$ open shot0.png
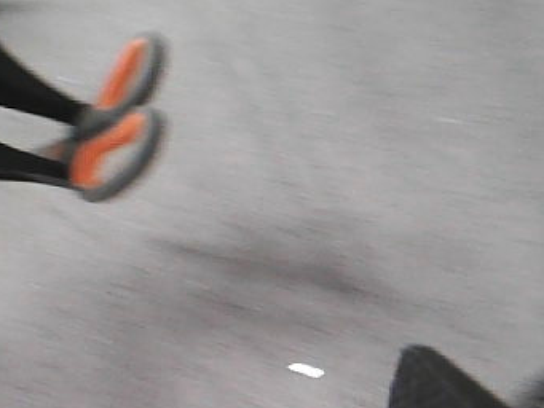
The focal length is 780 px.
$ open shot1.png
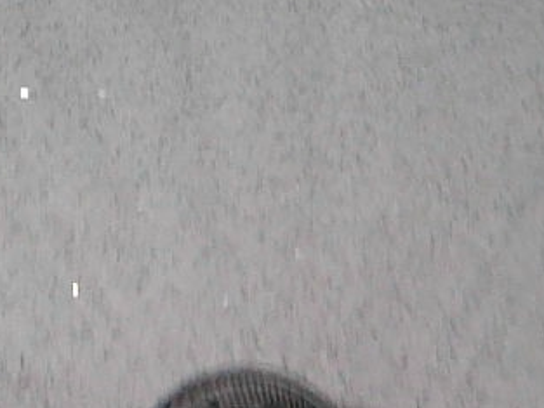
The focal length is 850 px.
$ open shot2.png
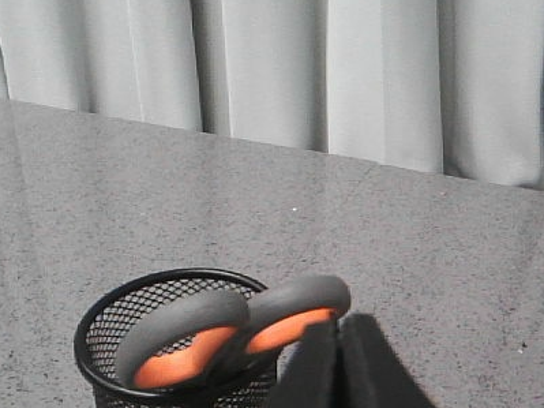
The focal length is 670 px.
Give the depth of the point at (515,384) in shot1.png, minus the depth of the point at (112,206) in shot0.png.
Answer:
-16.0 cm
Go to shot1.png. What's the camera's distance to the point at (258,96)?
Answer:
54.9 cm
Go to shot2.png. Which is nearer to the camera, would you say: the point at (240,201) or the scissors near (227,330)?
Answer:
The scissors near (227,330)
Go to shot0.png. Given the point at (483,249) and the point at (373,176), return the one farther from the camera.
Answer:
The point at (373,176)
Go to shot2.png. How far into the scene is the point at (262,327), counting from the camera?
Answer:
21.4 cm
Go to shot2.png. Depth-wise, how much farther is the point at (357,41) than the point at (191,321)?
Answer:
47.9 cm
